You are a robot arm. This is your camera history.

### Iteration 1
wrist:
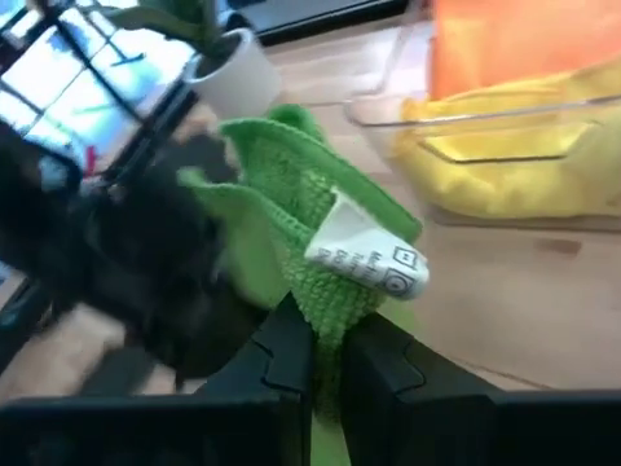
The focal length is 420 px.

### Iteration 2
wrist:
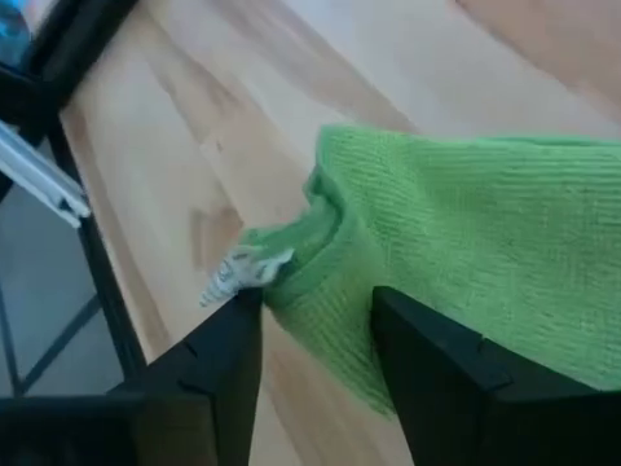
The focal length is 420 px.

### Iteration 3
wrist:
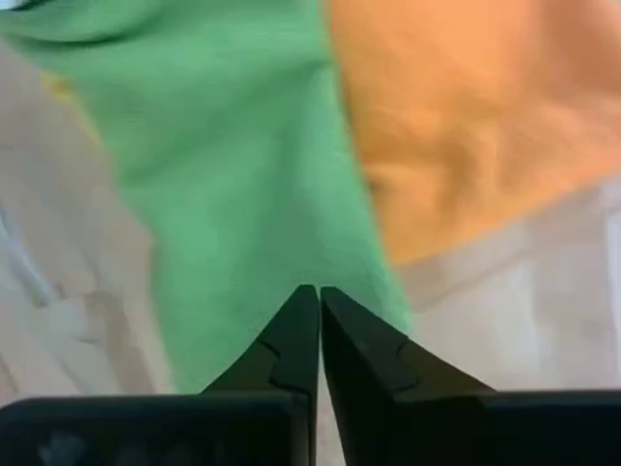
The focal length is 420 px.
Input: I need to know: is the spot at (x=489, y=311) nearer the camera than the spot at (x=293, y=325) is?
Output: no
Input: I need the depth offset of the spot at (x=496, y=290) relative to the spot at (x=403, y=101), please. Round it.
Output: about 2 inches
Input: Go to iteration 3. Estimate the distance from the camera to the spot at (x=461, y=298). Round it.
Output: about 9 inches
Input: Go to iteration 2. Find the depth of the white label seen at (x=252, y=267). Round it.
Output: about 4 inches
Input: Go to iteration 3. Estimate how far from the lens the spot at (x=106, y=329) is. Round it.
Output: about 9 inches
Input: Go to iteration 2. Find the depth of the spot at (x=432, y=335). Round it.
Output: about 3 inches
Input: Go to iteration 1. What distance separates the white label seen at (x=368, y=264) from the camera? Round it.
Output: about 3 inches
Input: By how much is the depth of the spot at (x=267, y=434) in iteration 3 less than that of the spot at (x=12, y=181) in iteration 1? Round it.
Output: 4 inches
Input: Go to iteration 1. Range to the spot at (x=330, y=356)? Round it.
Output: about 3 inches
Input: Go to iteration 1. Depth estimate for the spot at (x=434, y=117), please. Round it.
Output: about 11 inches
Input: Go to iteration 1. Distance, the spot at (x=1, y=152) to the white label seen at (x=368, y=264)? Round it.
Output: about 5 inches
